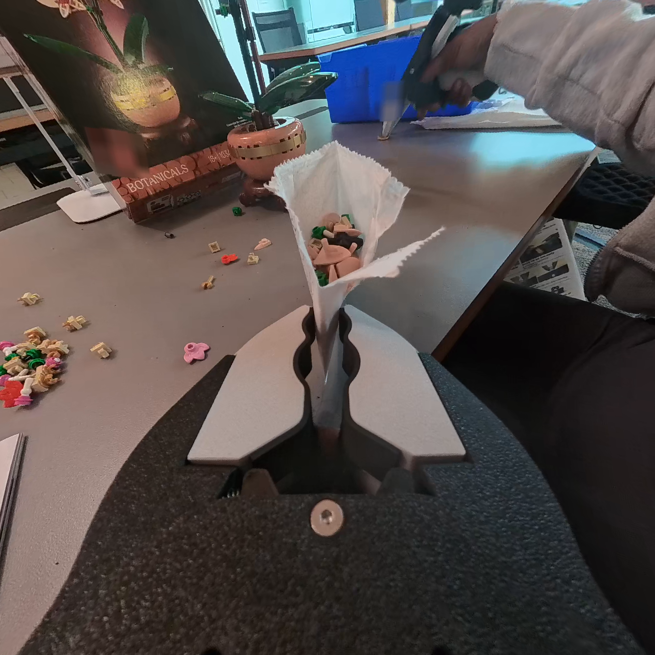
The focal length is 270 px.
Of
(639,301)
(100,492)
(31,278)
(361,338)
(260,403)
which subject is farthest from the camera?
(31,278)

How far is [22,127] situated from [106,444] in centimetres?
185.0

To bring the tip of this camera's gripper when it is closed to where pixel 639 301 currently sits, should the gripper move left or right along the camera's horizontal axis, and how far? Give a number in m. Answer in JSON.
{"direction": "right", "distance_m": 0.261}

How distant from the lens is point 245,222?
0.300 m

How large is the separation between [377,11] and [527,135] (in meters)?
4.121

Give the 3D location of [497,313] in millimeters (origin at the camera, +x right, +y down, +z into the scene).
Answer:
(192, -16, 310)

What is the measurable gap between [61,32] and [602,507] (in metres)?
0.555

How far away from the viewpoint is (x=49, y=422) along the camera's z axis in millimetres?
154

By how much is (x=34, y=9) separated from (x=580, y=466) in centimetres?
56.3

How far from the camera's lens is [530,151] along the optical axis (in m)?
0.330

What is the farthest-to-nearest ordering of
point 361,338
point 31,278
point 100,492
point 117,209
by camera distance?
point 117,209
point 31,278
point 100,492
point 361,338

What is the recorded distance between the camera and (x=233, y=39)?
12.136 ft

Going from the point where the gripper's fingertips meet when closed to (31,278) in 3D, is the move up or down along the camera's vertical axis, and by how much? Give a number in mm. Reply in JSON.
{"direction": "up", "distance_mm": 40}

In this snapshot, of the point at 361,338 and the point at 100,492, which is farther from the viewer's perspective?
the point at 100,492

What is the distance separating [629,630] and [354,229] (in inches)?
9.76

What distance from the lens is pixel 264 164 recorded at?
0.902 ft

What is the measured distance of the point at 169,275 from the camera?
0.806 feet

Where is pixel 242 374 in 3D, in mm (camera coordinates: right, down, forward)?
(-27, 15, 87)

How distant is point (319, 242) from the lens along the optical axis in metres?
0.153

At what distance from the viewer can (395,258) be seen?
0.098 metres

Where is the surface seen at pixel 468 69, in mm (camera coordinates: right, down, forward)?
(178, -328, 349)

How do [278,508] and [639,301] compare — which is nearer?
[278,508]

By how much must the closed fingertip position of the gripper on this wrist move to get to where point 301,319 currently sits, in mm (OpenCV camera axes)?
(-11, 6, -30)

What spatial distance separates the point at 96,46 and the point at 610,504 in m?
0.543

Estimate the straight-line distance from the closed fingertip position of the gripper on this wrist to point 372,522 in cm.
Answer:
10.5

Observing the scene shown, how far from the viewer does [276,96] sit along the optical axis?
0.238 meters
